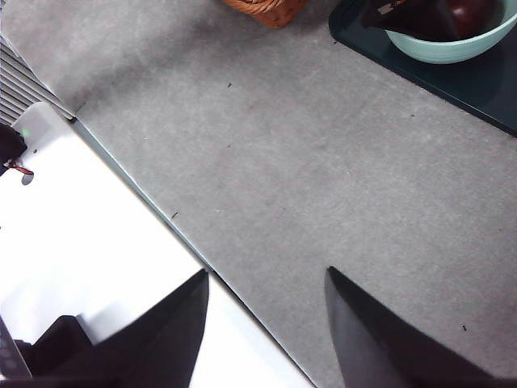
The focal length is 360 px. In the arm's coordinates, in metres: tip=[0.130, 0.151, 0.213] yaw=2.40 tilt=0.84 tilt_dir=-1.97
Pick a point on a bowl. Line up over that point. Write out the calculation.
Bowl: at (452, 44)
Going straight down, the gripper lands at: (349, 323)
Gap right in the image ~ 0.103 m
Gap up in the image ~ 0.199 m
Image right, in the arm's axes = (cos(yaw), sin(yaw)) = (cos(2.40), sin(2.40)) = (-0.737, 0.675)
Image up, in the arm's axes = (-sin(yaw), cos(yaw)) = (-0.675, -0.737)
Move = gap right * image right + gap up * image up = 0.103 * (-0.737, 0.675) + 0.199 * (-0.675, -0.737) = (-0.210, -0.077) m
Target = tip + move = (0.130, 0.151) + (-0.210, -0.077) = (-0.080, 0.074) m
Length of the move = sqrt((-0.210)**2 + (-0.077)**2) = 0.224 m
Already lined up (within 0.02 m)? 0.224 >= 0.02, so no
